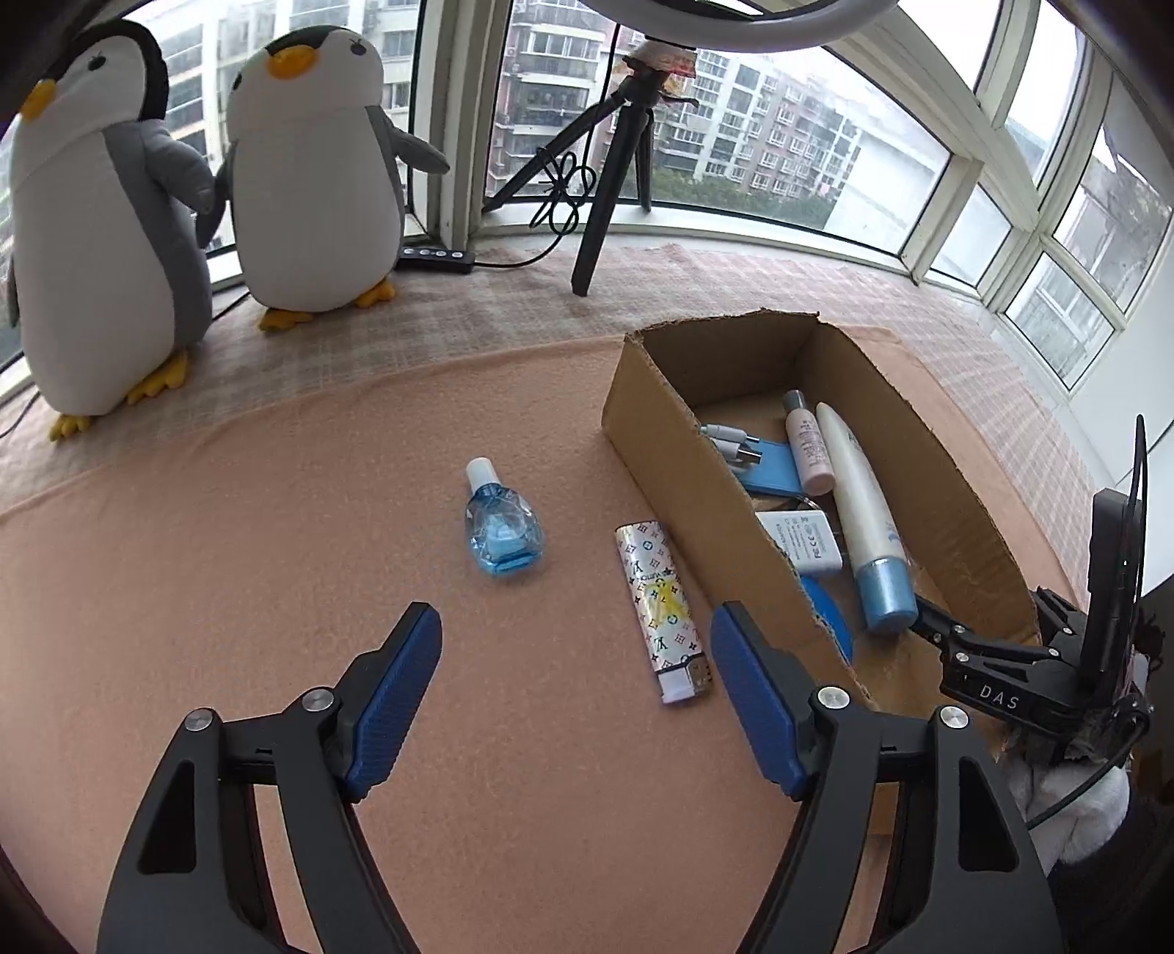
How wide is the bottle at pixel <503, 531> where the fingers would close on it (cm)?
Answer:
2.8 centimetres
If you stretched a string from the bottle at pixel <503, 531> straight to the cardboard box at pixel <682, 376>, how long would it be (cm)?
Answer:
12.9 centimetres
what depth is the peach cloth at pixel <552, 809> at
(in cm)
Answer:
13.5 centimetres
